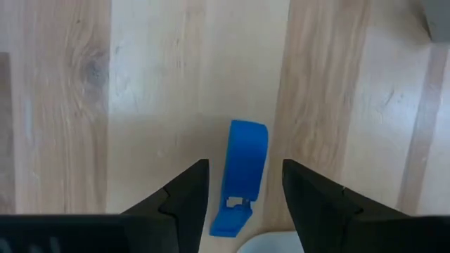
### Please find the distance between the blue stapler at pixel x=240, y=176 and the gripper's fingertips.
0.6 cm

